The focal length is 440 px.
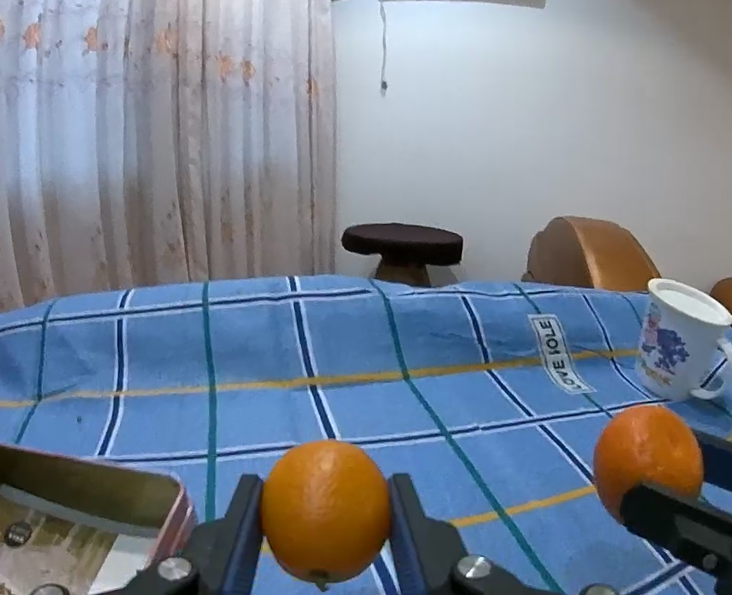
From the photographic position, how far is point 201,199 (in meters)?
1.402

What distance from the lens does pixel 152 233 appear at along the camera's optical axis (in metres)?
1.227

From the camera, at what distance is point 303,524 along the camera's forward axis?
89 mm

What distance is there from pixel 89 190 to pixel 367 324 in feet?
3.353

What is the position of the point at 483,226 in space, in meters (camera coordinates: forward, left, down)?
(2.436, -0.682, -0.427)

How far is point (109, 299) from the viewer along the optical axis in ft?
1.121

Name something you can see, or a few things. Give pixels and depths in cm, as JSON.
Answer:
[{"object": "white mug", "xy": [680, 340], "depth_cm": 32.1}, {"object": "blue checked tablecloth", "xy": [338, 354], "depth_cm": 34.4}, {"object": "dark stool", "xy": [401, 245], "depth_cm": 201.5}]

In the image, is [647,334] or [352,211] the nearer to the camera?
[647,334]

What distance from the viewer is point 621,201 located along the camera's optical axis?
2.179 metres

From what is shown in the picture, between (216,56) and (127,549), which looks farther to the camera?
(216,56)

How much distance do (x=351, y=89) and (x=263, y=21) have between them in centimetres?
81.2

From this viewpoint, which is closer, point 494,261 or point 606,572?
point 606,572

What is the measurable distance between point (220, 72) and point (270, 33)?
480 mm

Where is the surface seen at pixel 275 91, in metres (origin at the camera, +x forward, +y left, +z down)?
(1.844, 0.395, -0.987)

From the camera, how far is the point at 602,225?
4.516ft

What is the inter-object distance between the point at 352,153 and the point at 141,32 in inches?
61.67

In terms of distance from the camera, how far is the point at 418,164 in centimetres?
243.4

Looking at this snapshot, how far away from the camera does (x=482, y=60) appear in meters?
2.166
